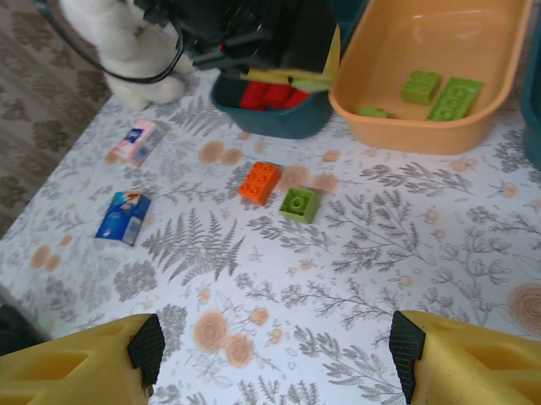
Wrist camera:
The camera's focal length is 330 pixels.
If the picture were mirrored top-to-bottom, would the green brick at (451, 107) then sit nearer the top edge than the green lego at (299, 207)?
no

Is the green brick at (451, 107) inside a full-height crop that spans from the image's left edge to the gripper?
no

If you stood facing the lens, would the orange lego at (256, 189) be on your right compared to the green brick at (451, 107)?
yes

